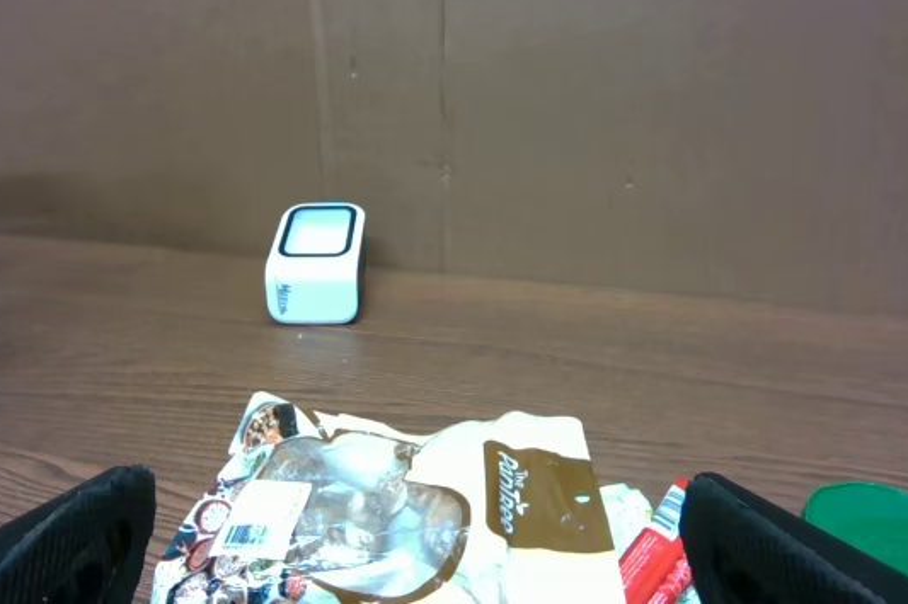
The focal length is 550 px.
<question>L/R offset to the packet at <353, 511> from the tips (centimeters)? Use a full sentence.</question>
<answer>The sideways correction needed to align the end effector with the packet at <353, 511> is 3.6 cm left.</answer>
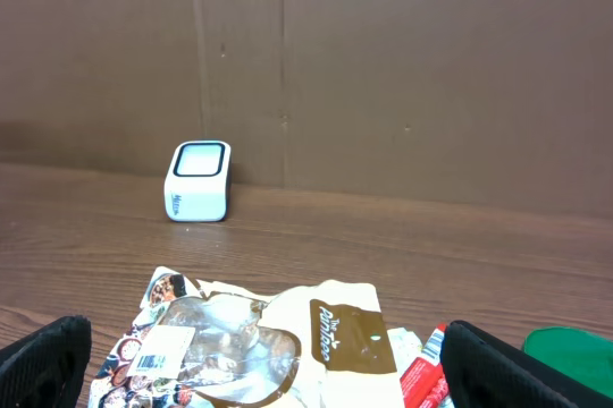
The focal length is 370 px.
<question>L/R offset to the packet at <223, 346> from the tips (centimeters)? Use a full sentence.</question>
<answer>The sideways correction needed to align the end effector with the packet at <223, 346> is 3.6 cm left.</answer>
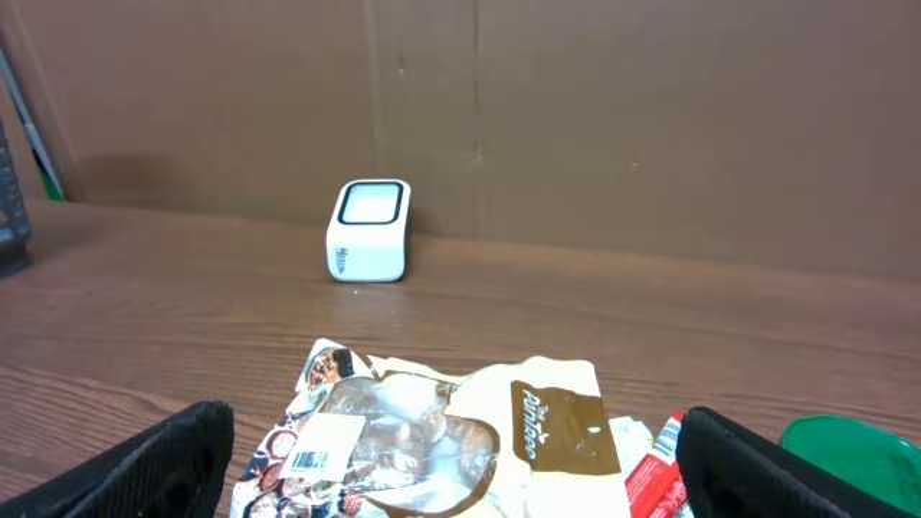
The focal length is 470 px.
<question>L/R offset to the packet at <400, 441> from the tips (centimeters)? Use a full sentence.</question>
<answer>The sideways correction needed to align the end effector with the packet at <400, 441> is 3.6 cm left.</answer>
